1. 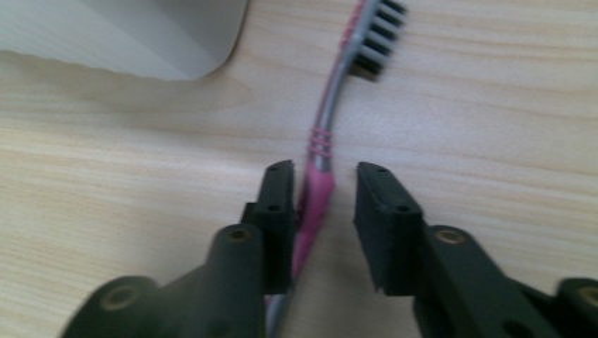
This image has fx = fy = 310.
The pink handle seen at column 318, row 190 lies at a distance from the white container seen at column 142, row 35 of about 6.6 cm.
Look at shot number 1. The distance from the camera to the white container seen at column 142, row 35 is 8.3 cm.
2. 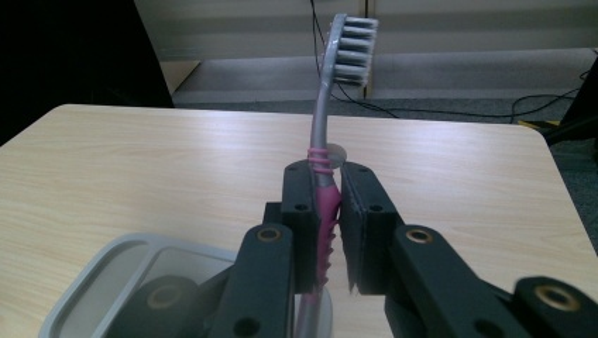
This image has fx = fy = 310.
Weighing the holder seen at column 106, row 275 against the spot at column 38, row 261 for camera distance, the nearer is the holder seen at column 106, row 275.
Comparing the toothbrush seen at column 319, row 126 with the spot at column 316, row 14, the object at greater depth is the spot at column 316, row 14.
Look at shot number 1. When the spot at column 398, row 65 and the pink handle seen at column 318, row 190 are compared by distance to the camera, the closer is the pink handle seen at column 318, row 190.
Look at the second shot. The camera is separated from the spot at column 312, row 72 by 178.6 cm.
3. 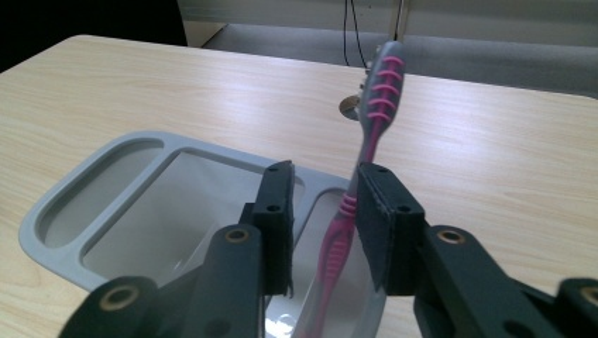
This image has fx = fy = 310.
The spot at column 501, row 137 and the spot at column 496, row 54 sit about 162.0 cm from each other.
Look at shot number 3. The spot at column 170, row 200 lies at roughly 17.2 cm from the camera.
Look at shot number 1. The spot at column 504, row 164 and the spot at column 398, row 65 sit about 5.2 cm from each other.
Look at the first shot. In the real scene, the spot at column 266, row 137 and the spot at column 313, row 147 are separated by 2.0 cm, point to point.
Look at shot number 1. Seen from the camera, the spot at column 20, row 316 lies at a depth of 12.6 cm.
